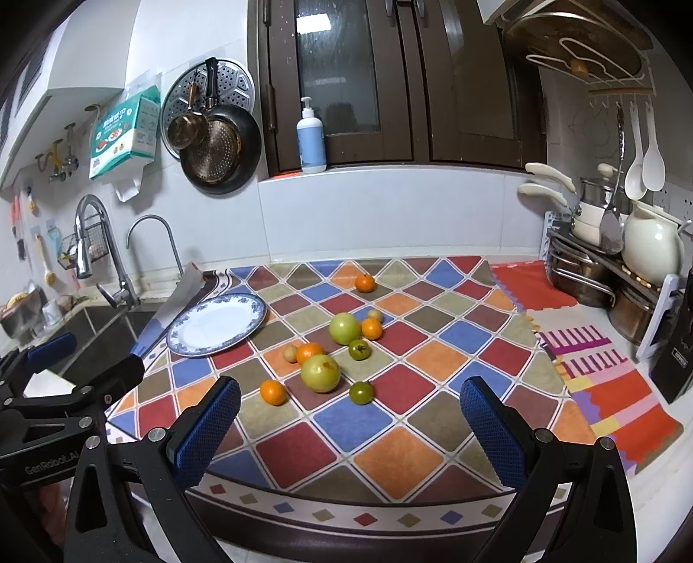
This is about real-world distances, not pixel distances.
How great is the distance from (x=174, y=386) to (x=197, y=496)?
200 mm

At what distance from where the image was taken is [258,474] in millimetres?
223

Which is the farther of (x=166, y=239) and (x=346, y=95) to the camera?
(x=166, y=239)

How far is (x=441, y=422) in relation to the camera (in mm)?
268

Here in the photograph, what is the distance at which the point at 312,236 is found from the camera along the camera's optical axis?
625mm

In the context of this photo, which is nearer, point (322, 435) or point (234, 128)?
point (322, 435)

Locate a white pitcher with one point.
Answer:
(649, 251)

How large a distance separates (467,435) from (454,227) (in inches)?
19.06

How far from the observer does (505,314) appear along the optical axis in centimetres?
43.6

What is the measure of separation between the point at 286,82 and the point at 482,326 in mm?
708

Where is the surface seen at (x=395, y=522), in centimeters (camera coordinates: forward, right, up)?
(16.9, 4.0, -19.6)

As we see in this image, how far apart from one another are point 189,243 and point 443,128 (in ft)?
2.432

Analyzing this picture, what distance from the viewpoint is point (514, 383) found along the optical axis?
29.7cm

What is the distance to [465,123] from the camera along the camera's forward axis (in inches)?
20.43

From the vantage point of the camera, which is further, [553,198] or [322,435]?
[553,198]

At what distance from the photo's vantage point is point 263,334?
1.484ft

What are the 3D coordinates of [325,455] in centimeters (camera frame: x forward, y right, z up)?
(24.5, -2.6, -16.5)

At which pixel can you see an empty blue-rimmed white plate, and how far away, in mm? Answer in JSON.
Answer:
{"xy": [182, 347], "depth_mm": 410}

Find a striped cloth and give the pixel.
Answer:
(606,377)

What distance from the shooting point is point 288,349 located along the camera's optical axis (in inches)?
14.83
